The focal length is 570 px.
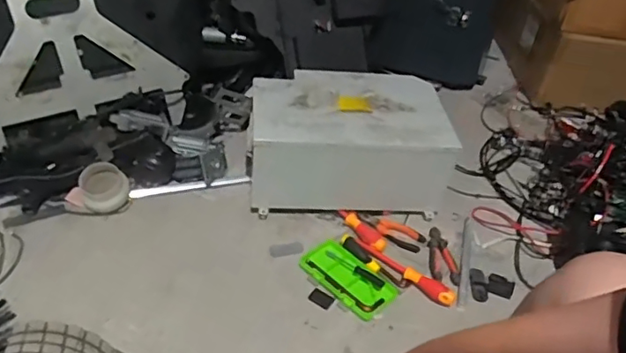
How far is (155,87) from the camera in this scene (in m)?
1.327

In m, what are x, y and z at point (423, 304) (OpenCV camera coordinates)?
(0.216, 0.248, 1.104)

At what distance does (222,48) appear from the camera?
1485 mm

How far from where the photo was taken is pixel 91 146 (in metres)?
1.253

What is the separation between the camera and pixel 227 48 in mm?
1497

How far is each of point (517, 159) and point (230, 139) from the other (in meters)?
0.743

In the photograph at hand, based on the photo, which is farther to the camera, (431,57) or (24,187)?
(431,57)

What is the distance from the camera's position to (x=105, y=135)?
1282 millimetres

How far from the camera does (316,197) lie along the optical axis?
1.228 metres

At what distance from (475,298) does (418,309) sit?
12.8 cm

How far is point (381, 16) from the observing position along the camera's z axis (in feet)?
5.137

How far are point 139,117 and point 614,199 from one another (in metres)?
1.098

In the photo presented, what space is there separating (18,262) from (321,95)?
69.3 cm

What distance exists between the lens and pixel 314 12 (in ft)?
4.773

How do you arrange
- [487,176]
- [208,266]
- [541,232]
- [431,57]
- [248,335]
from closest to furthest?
[248,335], [208,266], [541,232], [487,176], [431,57]

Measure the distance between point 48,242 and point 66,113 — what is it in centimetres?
32.7

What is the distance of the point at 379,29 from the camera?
1.660m

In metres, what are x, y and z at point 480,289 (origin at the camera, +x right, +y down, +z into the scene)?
(0.337, 0.229, 1.144)

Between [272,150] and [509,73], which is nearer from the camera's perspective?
[272,150]

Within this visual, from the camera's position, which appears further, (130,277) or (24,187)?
(24,187)

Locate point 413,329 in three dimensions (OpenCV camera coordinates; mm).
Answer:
(189, 286, 1059)

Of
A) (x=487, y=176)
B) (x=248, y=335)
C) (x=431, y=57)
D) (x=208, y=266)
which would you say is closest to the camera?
(x=248, y=335)

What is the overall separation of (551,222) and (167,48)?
0.973 m
